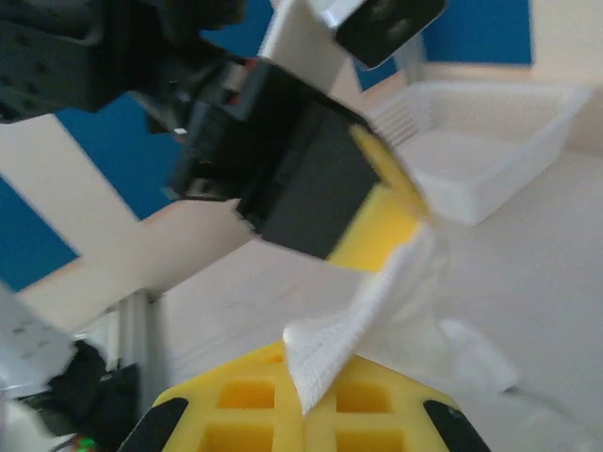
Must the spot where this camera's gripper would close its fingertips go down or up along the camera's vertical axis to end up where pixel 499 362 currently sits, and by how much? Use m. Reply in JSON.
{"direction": "down", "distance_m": 0.102}

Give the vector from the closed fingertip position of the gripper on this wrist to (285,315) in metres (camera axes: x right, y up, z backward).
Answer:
(-0.023, -0.097, -0.444)

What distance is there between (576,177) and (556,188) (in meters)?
0.033

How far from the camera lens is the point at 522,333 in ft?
1.248

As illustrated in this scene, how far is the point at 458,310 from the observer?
0.432m

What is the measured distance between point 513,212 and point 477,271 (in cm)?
12.1

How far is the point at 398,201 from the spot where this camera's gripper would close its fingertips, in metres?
0.057

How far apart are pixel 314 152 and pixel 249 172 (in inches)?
1.27

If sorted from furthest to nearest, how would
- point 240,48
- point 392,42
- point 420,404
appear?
point 240,48 → point 392,42 → point 420,404

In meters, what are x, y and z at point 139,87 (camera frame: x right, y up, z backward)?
(-0.087, 0.075, -0.199)

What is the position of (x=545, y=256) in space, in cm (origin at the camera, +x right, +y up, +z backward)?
(29.6, -3.7, -44.0)

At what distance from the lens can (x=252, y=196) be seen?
0.155m

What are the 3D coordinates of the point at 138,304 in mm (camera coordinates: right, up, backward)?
(-316, -153, -720)

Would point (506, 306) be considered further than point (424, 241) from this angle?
Yes

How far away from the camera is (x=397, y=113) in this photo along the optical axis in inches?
29.55

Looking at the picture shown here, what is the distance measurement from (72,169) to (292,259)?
15.86 inches

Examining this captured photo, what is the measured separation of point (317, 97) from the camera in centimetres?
14.8

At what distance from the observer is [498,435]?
319 millimetres

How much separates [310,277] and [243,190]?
1.435 feet

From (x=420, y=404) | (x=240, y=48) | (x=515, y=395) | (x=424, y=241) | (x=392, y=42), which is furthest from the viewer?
(x=240, y=48)

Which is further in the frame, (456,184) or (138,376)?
(138,376)

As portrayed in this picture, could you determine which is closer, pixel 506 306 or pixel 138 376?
pixel 506 306

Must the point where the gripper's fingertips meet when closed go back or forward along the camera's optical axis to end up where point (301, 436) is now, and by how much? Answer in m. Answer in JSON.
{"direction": "back", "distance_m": 0.038}

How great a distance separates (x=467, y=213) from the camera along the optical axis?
1.649ft

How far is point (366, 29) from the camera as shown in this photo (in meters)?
0.145

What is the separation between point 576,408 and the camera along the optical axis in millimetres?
313

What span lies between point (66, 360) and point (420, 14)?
1.548 feet
